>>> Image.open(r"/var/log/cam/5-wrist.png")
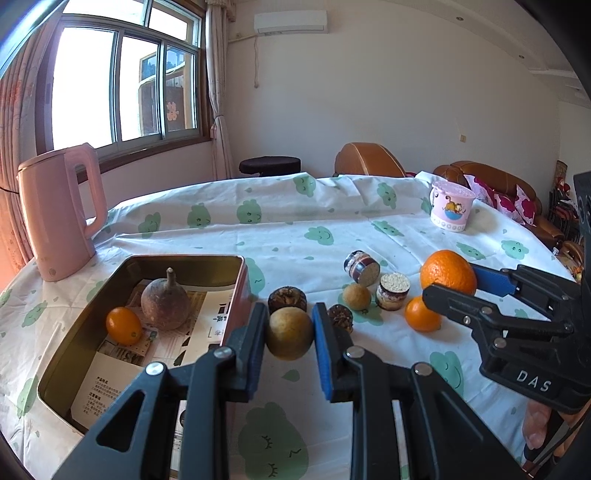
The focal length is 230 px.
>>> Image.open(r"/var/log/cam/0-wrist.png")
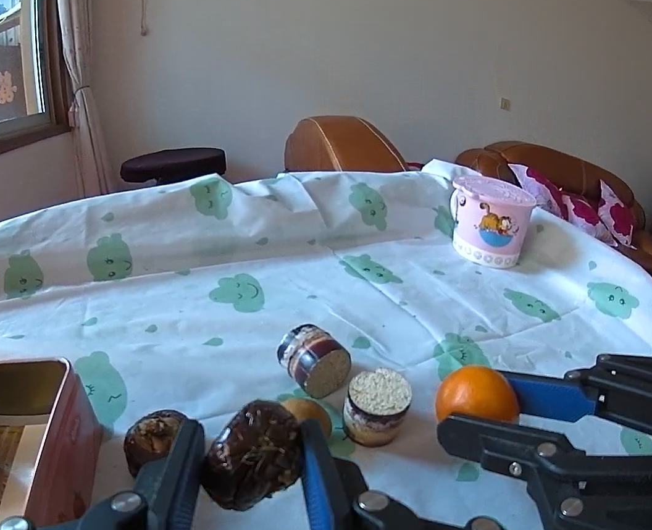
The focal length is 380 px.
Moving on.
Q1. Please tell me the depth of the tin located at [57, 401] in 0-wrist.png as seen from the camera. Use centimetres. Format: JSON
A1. {"result_cm": 12.0}

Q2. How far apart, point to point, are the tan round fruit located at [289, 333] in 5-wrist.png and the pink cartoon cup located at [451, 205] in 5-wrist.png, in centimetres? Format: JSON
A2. {"result_cm": 42.6}

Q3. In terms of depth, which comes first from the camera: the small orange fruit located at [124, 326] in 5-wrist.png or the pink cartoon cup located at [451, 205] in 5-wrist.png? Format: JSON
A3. {"result": "small orange fruit"}

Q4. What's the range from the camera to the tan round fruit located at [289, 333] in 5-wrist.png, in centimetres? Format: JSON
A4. {"result_cm": 10.0}

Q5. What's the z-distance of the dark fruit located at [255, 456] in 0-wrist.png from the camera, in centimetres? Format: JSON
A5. {"result_cm": 8.9}

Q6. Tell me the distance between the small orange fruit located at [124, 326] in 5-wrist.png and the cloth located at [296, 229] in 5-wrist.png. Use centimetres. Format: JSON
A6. {"result_cm": 28.8}

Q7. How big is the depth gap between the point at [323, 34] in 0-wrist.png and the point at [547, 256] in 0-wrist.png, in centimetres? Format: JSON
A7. {"result_cm": 171.9}

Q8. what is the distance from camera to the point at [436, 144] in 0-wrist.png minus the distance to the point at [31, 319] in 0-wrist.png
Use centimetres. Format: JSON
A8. {"result_cm": 231.6}

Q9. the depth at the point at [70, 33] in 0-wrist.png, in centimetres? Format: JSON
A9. {"result_cm": 148.9}

